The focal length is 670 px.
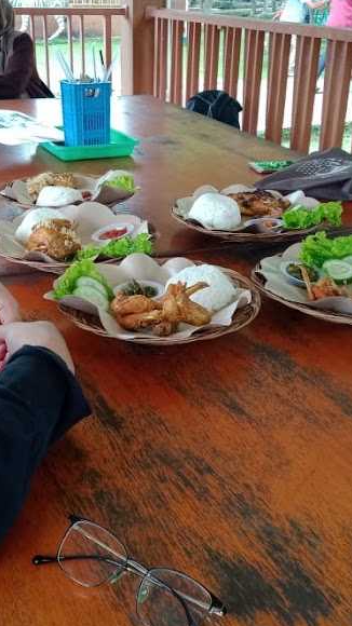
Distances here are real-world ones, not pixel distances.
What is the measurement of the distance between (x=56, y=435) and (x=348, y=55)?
3.18 meters

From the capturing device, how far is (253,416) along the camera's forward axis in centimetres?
78

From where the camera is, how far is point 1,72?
3.02 metres

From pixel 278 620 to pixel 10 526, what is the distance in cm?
24

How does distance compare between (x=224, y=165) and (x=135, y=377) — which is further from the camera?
(x=224, y=165)

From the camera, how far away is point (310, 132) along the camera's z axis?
3.76 m

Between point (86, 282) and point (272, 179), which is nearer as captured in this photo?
point (86, 282)

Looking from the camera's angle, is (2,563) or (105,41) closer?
(2,563)

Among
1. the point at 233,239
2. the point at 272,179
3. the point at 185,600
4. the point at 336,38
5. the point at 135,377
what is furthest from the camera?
the point at 336,38

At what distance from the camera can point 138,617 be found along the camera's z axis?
0.52 meters

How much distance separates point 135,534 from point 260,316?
51 centimetres

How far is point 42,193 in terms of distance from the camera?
1.41 metres

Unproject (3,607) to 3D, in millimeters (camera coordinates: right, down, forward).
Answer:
(-136, 233, 529)

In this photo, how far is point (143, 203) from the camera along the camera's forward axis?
62.6 inches

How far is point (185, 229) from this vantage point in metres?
1.41

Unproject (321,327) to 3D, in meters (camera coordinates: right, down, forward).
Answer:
(0.22, 0.02, 1.01)

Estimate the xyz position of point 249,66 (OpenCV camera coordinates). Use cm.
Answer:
(45, -149, 405)

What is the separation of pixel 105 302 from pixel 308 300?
12.0 inches

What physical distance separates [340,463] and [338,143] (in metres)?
3.16

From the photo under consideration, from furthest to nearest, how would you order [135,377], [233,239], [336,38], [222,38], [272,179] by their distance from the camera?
1. [222,38]
2. [336,38]
3. [272,179]
4. [233,239]
5. [135,377]

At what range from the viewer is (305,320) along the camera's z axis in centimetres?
103

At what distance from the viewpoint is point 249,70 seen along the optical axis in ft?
13.3

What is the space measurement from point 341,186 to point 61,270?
809 millimetres
